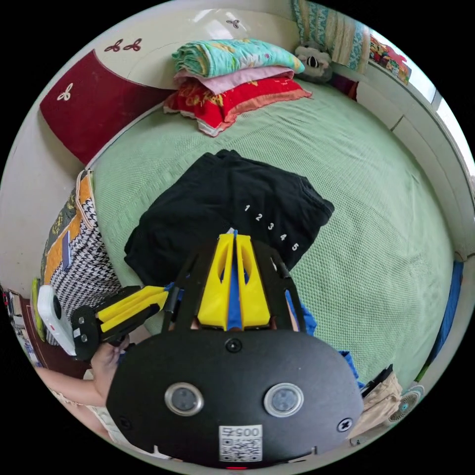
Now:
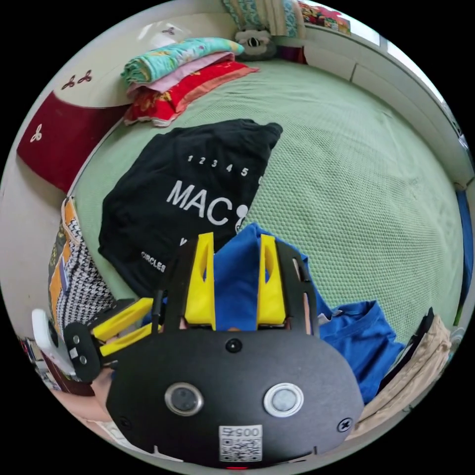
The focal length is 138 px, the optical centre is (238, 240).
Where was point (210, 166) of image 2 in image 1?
[266, 227]
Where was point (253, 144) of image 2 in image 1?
[308, 221]
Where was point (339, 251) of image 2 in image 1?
[336, 314]
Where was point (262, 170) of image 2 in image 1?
[307, 248]
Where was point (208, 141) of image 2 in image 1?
[267, 196]
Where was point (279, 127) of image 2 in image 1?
[332, 208]
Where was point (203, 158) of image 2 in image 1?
[260, 215]
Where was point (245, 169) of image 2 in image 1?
[296, 244]
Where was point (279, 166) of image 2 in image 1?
hidden
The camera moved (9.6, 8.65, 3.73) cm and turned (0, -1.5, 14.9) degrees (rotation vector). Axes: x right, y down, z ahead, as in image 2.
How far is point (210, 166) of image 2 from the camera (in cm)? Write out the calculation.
In image 1: (266, 227)
Lens distortion: too large to triangulate
Estimated depth ≈ 21.0 cm
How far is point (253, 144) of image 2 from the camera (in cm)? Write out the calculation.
In image 1: (308, 221)
Lens distortion: too large to triangulate
Estimated depth ≈ 18.8 cm
